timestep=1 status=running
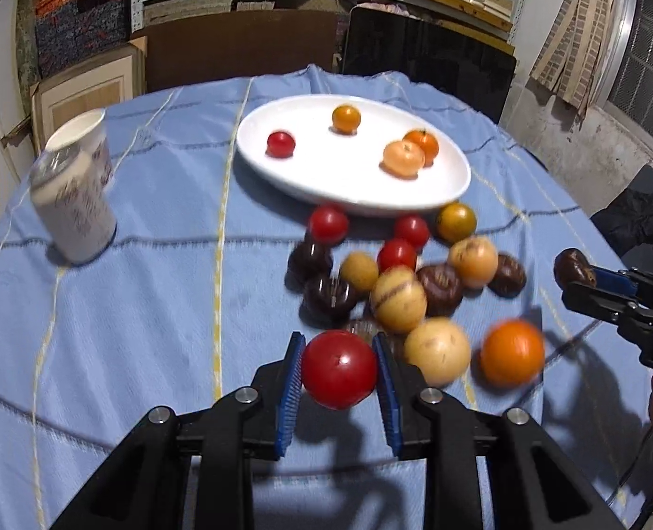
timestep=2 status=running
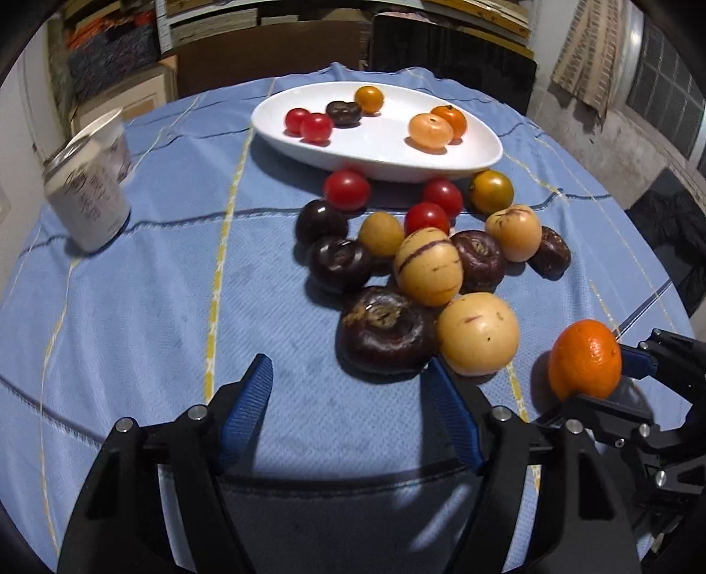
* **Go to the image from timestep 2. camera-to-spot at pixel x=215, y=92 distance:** 38.3 centimetres
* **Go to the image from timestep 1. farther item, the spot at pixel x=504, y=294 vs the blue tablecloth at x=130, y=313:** the spot at pixel x=504, y=294
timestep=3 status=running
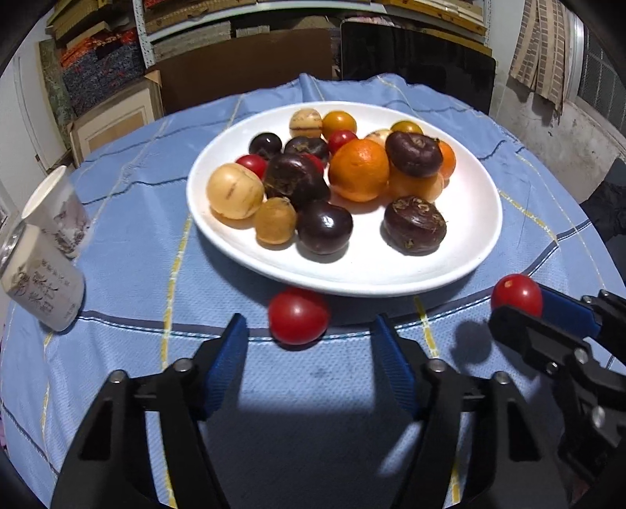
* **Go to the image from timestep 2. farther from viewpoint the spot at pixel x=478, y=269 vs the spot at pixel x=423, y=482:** the spot at pixel x=478, y=269
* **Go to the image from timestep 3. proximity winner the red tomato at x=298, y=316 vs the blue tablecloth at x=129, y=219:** the red tomato
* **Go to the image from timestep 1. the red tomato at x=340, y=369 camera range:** 9.7 centimetres
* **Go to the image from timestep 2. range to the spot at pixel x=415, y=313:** 12.0 centimetres
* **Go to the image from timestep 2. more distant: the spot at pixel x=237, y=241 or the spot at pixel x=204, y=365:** the spot at pixel x=237, y=241
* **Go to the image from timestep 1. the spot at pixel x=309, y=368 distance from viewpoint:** 10.0 centimetres
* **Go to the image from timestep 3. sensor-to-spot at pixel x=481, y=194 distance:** 15.9 centimetres
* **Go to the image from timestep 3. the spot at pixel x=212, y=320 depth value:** 13.2 centimetres
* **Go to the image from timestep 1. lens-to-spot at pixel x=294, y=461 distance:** 12.9 centimetres
